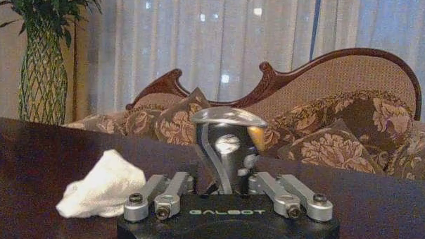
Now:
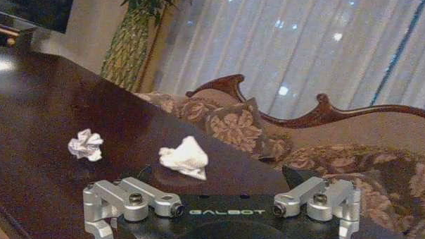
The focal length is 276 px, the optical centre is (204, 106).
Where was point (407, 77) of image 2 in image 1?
[332, 24]
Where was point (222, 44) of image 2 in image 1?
[149, 46]
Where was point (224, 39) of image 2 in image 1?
[149, 40]
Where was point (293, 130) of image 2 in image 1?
[247, 108]
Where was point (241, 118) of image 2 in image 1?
[191, 112]
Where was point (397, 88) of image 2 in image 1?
[327, 38]
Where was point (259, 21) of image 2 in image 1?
[179, 11]
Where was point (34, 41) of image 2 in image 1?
out of view
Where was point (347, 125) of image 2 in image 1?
[297, 85]
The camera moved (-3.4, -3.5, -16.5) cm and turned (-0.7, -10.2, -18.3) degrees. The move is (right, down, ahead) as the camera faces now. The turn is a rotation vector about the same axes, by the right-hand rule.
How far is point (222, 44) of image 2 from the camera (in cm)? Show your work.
Same point in image 1: (149, 46)
Lens distortion: small
Without the rotation = (149, 46) rotated by (0.7, 10.2, 18.3) degrees = (220, 37)
Shift in y = 37 − 44 = -7 px, too small to triangulate
Depth ≈ 266.3 cm
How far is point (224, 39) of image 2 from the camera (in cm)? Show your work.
Same point in image 1: (149, 40)
Lens distortion: small
Without the rotation = (149, 40) rotated by (0.7, 10.2, 18.3) degrees = (222, 31)
Shift in y = 31 − 39 = -8 px, too small to triangulate
Depth ≈ 265.3 cm
